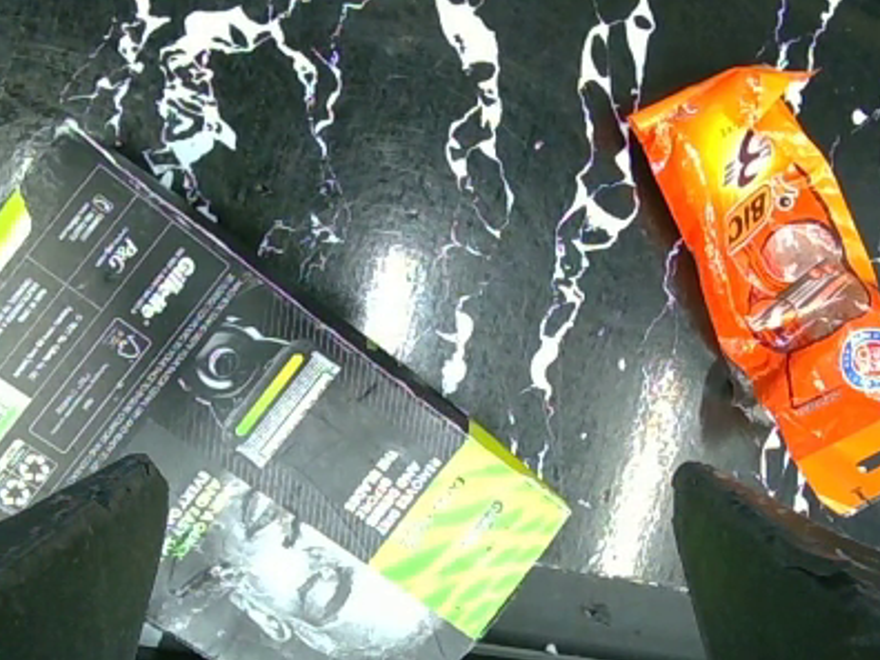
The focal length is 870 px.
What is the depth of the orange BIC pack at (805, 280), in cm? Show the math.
Real size ~ 6.3 cm
Endpoints: (716, 327), (862, 252)
Size in the image = sqrt((862 - 716)**2 + (327 - 252)**2) = 164 px
Distance from the camera = focal length * real size / size in the image = 870 * 6.3 / 164 = 33.4 cm
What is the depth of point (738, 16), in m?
0.309
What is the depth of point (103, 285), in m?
0.221
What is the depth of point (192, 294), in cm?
22.7
